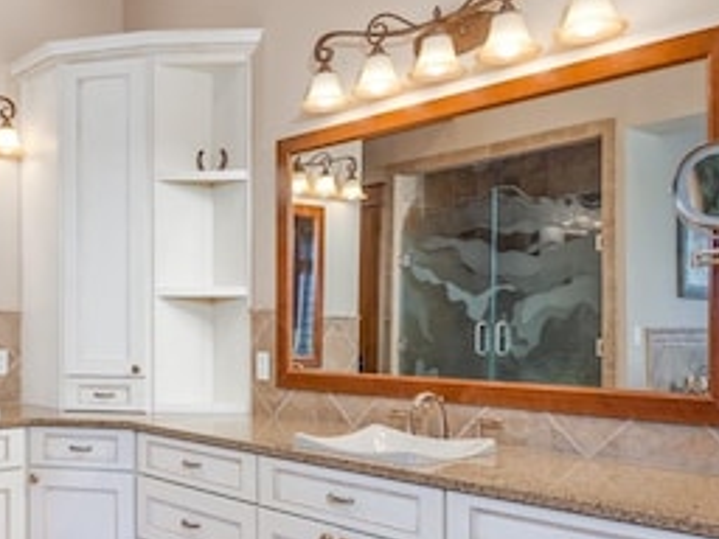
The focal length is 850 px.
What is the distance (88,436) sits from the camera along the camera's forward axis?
10.8ft

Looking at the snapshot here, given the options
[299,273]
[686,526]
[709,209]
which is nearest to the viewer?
[686,526]

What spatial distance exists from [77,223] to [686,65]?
2.33 metres

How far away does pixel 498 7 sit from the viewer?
3017mm

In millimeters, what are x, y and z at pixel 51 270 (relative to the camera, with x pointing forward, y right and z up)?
(3645, -1385, -2)

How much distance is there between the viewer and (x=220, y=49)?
3.71 m

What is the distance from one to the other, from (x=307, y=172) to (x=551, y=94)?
3.44ft

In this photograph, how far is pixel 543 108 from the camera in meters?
2.93

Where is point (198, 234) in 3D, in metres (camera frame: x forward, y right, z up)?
(3.77, -0.73, 0.16)

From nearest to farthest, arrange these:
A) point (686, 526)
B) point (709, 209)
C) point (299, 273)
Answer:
point (686, 526) → point (709, 209) → point (299, 273)

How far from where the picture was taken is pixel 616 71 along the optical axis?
278cm

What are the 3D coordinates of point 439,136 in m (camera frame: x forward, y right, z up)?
(3.19, 0.25, 0.47)

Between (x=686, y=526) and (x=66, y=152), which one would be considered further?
(x=66, y=152)

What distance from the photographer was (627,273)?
9.01 feet

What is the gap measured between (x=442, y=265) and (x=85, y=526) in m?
1.74

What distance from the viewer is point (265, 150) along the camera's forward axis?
147 inches

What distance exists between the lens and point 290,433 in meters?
3.15

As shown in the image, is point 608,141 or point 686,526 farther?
point 608,141

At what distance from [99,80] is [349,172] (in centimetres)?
121

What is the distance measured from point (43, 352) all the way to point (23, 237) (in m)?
0.58

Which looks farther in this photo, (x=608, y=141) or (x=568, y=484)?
(x=608, y=141)

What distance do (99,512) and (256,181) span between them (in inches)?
62.1

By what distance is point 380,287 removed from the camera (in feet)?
10.8
